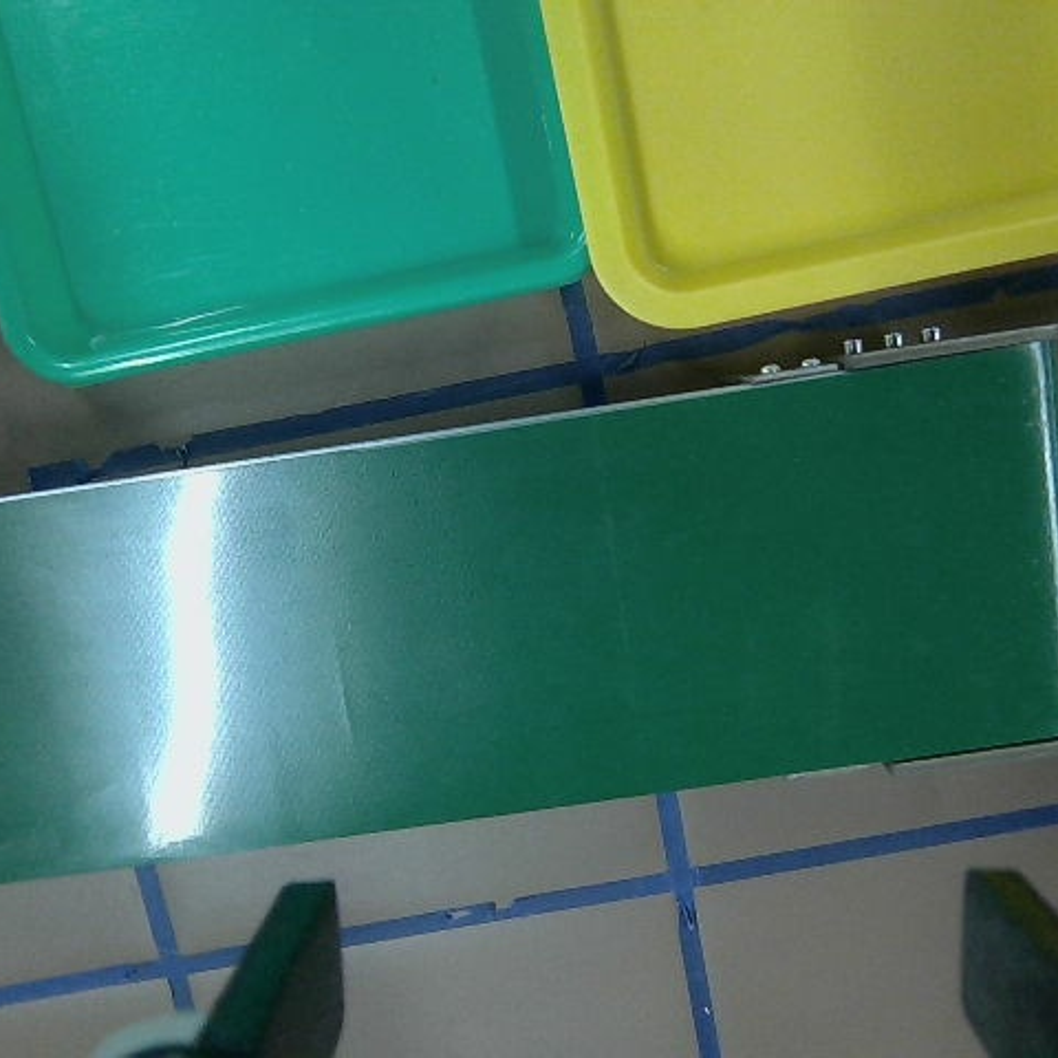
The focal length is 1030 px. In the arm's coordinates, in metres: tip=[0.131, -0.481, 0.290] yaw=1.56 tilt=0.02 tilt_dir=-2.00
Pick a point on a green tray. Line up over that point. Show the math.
Green tray: pixel (203, 177)
Where the gripper would land: (613, 620)
Error right in the image: about -0.166 m
Error up in the image: about 0.179 m
Image right, in the arm's axes = (cos(yaw), sin(yaw)) = (cos(1.56), sin(1.56)) = (0.011, 1.000)
Image up, in the arm's axes = (-sin(yaw), cos(yaw)) = (-1.000, 0.011)
Move = error right * image right + error up * image up = -0.166 * (0.011, 1.000) + 0.179 * (-1.000, 0.011) = (-0.181, -0.164) m
Target = tip + move = (0.131, -0.481) + (-0.181, -0.164) = (-0.050, -0.645) m
Distance to move = sqrt((-0.181)^2 + (-0.164)^2) = 0.244 m
Lined up already (within 0.02 m)? 0.244 >= 0.02, so no
